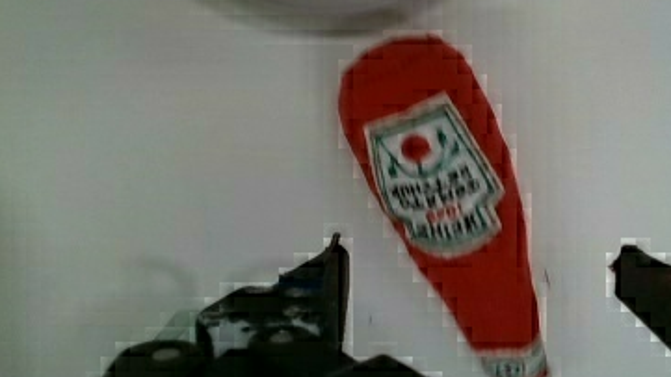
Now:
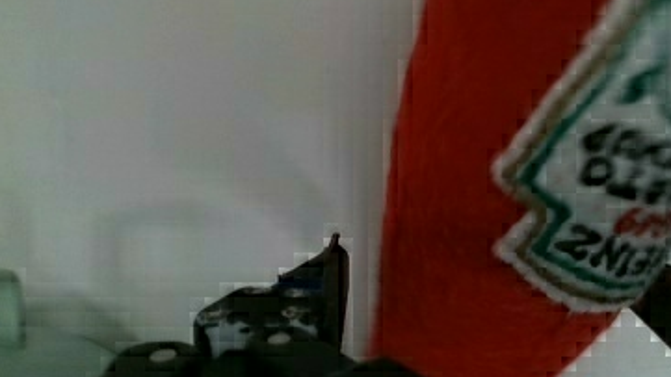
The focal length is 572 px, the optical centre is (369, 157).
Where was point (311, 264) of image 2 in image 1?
on the gripper
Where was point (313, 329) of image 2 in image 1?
on the gripper
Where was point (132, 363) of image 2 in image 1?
on the gripper
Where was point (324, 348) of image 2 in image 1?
on the gripper
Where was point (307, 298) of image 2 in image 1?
on the gripper
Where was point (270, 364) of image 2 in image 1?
on the gripper
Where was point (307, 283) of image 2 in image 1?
on the gripper
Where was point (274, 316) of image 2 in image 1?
on the gripper
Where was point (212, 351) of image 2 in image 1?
on the gripper
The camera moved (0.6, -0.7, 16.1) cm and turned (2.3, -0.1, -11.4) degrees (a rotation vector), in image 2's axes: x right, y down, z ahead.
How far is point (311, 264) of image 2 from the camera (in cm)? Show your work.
In image 1: it moves with the camera, so can't triangulate
Estimated depth: about 14.1 cm
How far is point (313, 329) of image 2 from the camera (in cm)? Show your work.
In image 1: it moves with the camera, so can't triangulate
Estimated depth: about 10.8 cm
